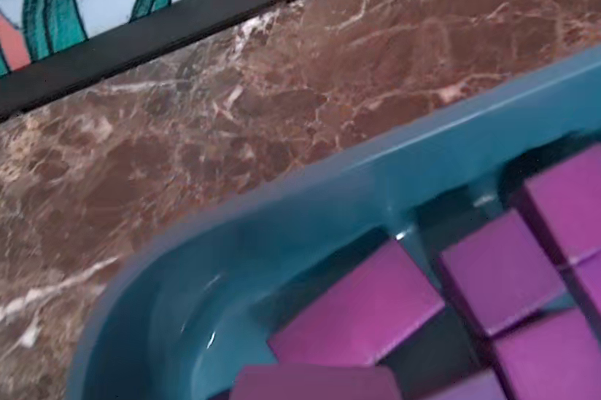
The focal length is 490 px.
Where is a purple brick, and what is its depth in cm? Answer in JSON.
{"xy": [379, 303], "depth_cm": 17.4}
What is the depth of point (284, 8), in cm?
22.6
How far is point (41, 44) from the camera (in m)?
0.254
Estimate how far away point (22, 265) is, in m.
0.214
